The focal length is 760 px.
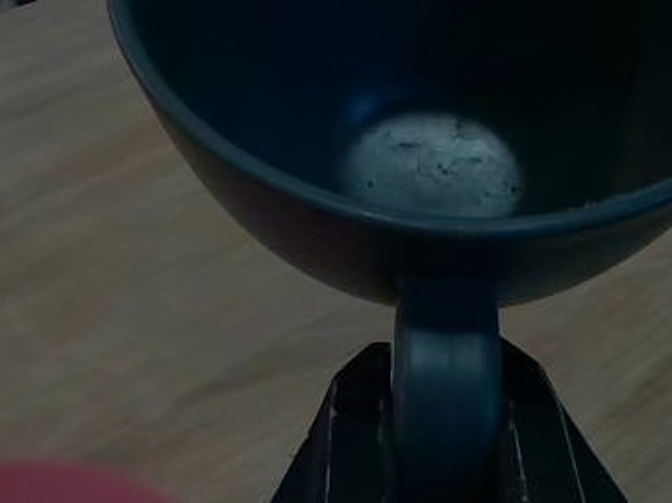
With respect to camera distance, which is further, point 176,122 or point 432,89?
point 432,89

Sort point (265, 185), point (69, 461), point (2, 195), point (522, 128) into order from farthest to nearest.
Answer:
point (2, 195) → point (69, 461) → point (522, 128) → point (265, 185)

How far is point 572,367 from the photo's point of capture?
0.905 ft

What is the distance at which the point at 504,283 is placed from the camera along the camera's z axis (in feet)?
0.28

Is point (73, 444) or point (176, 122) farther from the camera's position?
point (73, 444)

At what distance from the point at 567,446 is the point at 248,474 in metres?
0.19

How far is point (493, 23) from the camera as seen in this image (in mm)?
152

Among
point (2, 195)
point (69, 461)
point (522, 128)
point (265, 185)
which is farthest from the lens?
point (2, 195)

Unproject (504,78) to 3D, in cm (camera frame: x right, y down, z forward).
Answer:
(3.5, -3.6, 15.7)

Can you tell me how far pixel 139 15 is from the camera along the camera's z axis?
3.88 inches

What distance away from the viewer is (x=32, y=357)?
0.30 meters

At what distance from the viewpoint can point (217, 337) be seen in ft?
0.98

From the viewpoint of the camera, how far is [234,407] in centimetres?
27.4

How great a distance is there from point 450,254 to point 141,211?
0.31 meters

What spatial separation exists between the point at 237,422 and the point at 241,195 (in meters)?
0.20

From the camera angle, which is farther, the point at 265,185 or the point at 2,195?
the point at 2,195

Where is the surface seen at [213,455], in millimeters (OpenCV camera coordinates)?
(-41, 70, 259)

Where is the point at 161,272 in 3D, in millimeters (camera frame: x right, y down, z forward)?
(-75, 9, 333)

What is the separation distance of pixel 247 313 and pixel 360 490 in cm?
23.8

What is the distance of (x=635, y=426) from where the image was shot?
254 millimetres

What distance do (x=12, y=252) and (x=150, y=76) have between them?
0.30 metres

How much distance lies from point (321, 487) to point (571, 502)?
0.03m

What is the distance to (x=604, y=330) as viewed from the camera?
287 mm
